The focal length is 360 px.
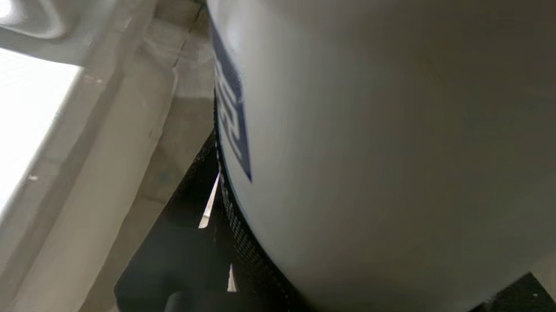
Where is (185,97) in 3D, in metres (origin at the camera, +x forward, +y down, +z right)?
(0.647, -0.106, -0.167)

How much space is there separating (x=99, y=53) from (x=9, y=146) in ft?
0.221

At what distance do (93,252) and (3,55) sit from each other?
0.401 m

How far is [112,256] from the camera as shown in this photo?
0.553m

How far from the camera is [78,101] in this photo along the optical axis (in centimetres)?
20.1

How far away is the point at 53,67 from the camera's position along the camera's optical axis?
18.9cm

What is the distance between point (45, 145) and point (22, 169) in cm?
1.5

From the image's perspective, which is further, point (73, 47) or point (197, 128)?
point (197, 128)

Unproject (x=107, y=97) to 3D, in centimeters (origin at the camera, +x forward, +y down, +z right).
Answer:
(22.3, -3.7, -10.6)

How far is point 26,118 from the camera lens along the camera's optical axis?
0.182m

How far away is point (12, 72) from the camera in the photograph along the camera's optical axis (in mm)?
183

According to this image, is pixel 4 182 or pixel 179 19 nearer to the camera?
pixel 4 182

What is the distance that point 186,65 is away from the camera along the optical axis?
2.175ft

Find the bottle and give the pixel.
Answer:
[400, 138]

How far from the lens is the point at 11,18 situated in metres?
0.154

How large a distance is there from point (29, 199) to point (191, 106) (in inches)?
18.50

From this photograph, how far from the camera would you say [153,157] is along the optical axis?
60.7 cm

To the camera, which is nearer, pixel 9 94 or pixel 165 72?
pixel 9 94
